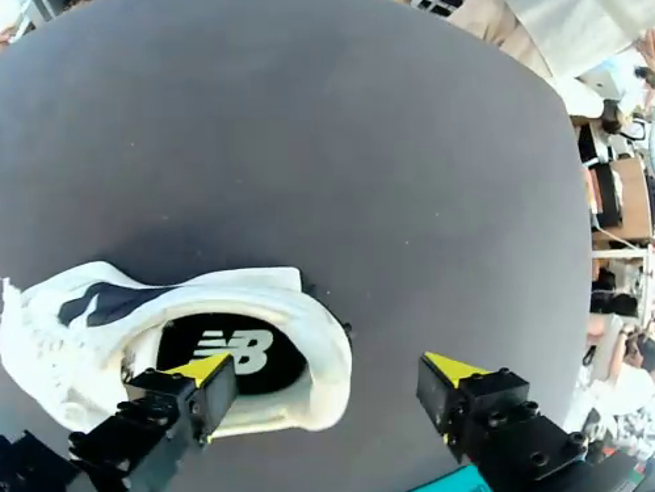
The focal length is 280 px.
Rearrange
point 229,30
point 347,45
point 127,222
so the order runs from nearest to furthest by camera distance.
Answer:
point 127,222 < point 229,30 < point 347,45

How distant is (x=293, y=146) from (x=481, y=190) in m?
0.206

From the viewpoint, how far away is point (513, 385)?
0.202 ft

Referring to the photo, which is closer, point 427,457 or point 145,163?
point 145,163

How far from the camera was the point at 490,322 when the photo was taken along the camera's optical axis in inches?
10.60

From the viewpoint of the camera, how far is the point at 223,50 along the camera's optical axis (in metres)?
0.197

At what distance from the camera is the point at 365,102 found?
234 millimetres

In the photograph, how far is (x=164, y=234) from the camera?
0.602 ft

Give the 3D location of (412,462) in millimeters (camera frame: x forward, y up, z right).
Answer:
(238, -250, 99)

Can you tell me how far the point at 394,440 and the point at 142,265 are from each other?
287mm

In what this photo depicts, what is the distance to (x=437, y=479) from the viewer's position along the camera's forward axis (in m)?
0.248

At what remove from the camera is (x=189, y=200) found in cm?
19.0

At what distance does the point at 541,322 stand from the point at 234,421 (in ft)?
1.334

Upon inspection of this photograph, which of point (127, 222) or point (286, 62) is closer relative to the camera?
point (127, 222)

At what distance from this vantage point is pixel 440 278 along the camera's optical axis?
0.817 feet

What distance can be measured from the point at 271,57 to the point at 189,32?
0.094m

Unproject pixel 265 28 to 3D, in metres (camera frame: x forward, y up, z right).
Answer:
(0.209, 0.217, -0.061)

